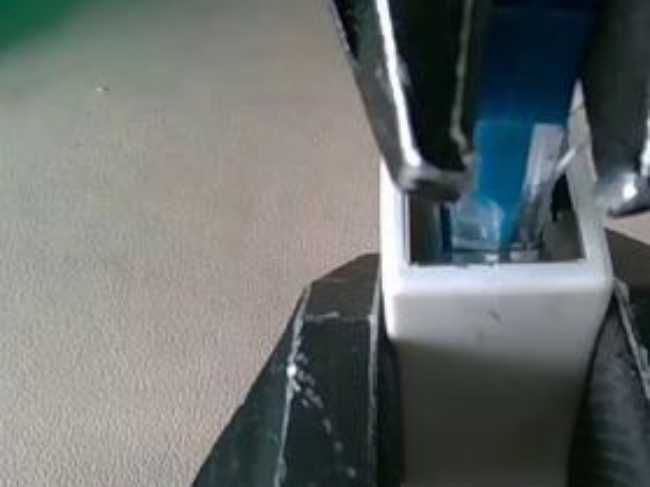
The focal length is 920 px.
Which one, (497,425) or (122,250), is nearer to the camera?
(497,425)

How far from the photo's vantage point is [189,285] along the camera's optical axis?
0.109 m

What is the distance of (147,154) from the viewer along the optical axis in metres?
0.124

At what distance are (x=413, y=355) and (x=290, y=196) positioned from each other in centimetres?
4.4

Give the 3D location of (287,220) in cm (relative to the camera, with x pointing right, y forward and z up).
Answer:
(-0.4, 11.3, 0.3)

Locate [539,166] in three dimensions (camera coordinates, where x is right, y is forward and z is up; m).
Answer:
(0.017, 0.070, 0.006)

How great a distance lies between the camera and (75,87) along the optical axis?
0.442 feet

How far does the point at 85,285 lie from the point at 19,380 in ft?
0.045

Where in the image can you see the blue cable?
[557, 15]

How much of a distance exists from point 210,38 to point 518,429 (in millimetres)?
82

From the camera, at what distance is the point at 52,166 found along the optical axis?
12.5 centimetres

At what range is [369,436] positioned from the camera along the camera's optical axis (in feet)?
0.209

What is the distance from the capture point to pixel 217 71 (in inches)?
5.27

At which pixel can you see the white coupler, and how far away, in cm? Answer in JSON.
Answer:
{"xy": [490, 360], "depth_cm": 7.5}

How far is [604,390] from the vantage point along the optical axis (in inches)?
2.84

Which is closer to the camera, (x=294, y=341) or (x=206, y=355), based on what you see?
(x=294, y=341)

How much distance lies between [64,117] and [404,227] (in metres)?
0.071

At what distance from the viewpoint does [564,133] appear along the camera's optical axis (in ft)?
0.227

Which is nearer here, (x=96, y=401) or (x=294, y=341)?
(x=294, y=341)
